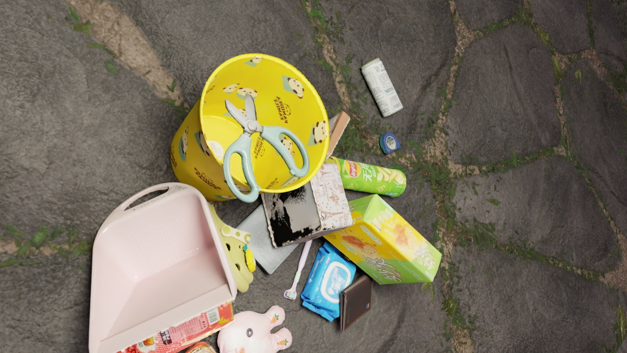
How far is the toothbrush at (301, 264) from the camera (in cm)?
98.2
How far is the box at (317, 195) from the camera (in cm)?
90.9
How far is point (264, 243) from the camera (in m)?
0.92
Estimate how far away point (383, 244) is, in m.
0.90
